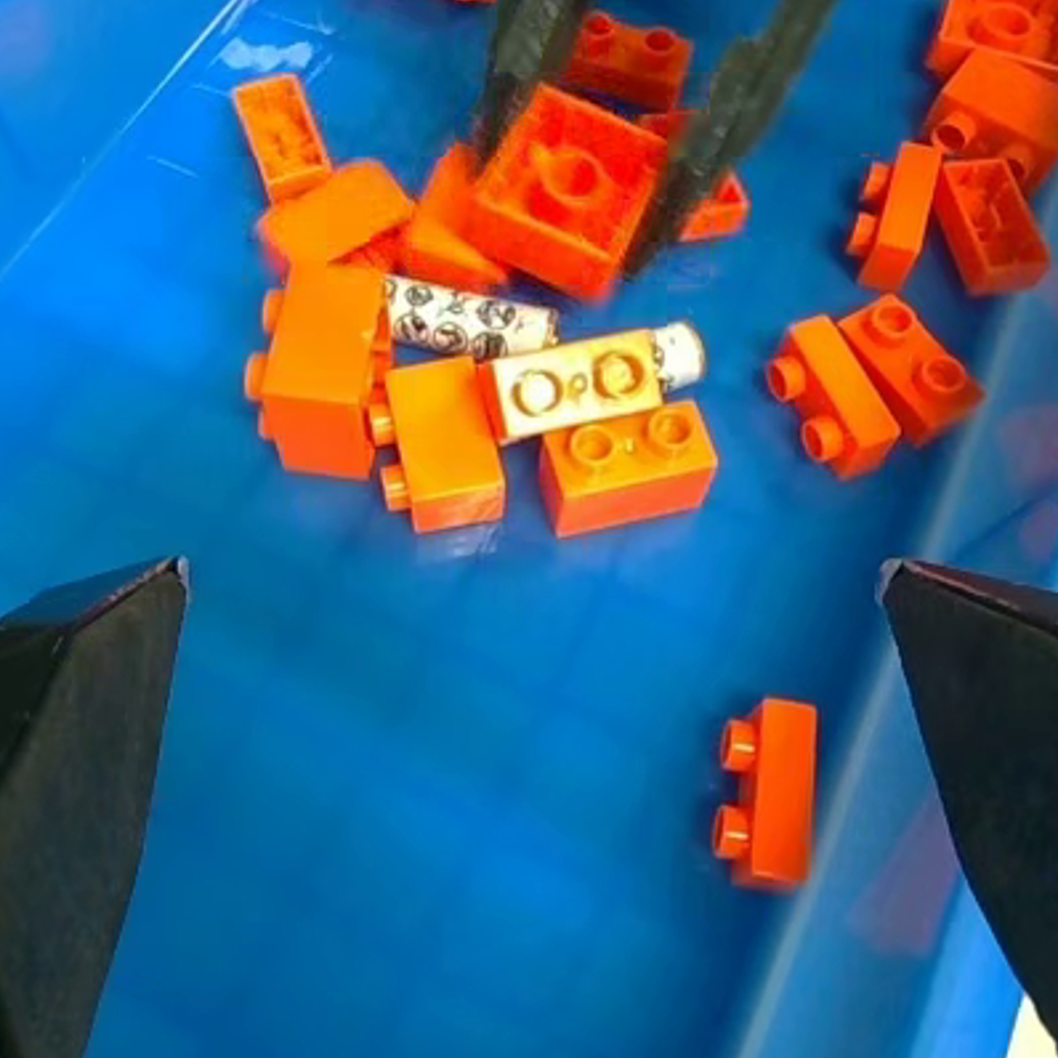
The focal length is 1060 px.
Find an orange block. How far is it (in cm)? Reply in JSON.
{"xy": [817, 373], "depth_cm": 20.7}
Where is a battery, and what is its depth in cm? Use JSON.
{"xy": [439, 320], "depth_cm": 21.5}
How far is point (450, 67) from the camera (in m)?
0.258
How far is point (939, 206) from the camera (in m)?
0.229
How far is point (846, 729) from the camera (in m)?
0.189
